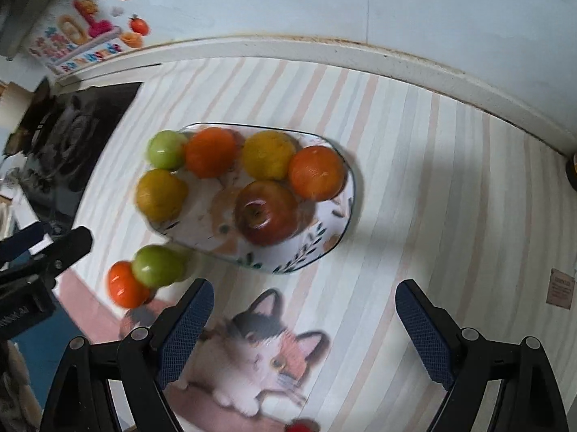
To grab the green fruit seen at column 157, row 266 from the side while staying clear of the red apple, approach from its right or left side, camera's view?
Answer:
left
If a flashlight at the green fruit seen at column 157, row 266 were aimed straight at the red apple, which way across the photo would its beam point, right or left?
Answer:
right
